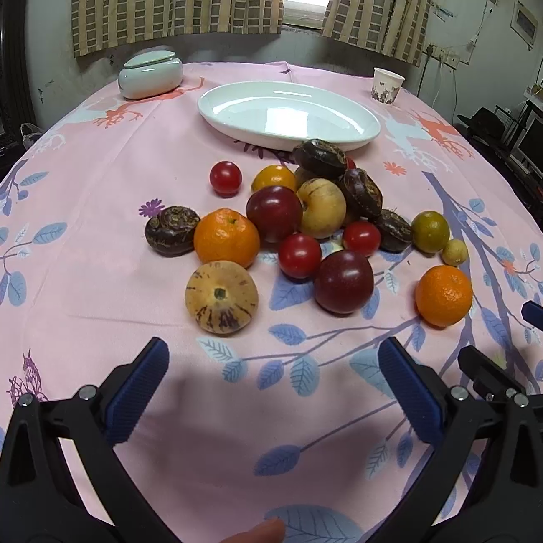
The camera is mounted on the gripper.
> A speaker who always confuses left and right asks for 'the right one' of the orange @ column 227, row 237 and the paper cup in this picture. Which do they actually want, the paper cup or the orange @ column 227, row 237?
The orange
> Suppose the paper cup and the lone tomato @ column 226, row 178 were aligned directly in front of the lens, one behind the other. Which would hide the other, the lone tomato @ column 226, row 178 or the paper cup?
The lone tomato
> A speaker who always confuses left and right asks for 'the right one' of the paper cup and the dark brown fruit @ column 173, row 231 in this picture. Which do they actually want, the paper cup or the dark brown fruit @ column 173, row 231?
The dark brown fruit
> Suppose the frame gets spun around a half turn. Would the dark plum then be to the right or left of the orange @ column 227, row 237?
Left
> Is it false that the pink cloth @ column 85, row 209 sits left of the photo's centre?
No
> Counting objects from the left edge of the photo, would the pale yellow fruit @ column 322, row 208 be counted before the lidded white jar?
No
